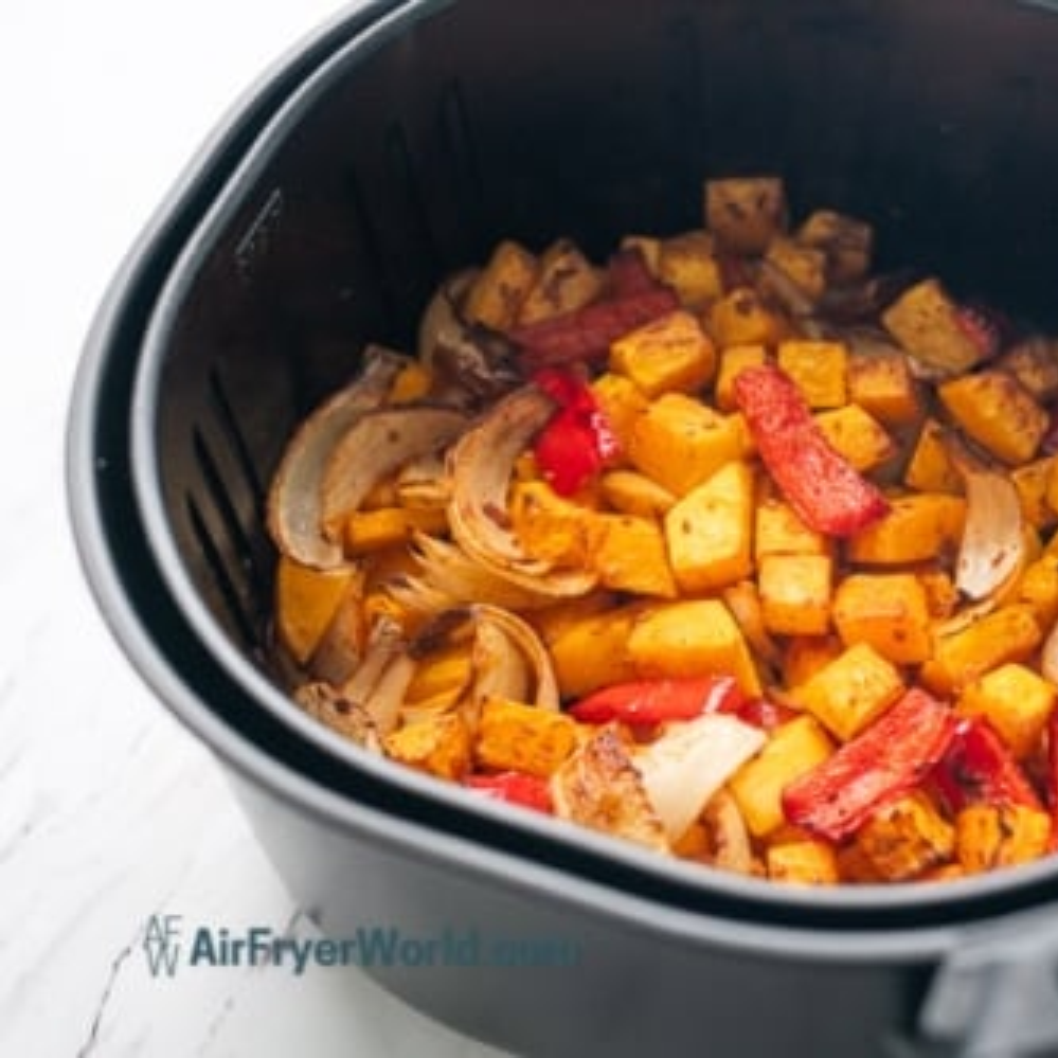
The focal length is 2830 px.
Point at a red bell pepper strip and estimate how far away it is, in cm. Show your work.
Pixel: (659, 700)
Edges: (570, 710), (741, 691)
Size in pixels = √((741 − 570)² + (710 − 691)²) = 172 px
Actual size ≈ 3.2 cm
Depth = focal length × actual size ÷ size in pixels = 2830 × 3.2 ÷ 172 = 52.7 cm
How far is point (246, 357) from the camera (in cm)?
52.4
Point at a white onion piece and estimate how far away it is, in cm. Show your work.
Pixel: (312, 459)
Edges: (284, 554), (373, 347)
Size in pixels = √((373 − 284)² + (554 − 347)²) = 225 px
Actual size ≈ 4.3 cm
Depth = focal length × actual size ÷ size in pixels = 2830 × 4.3 ÷ 225 = 54.1 cm
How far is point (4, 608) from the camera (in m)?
0.576
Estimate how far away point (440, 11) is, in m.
0.535
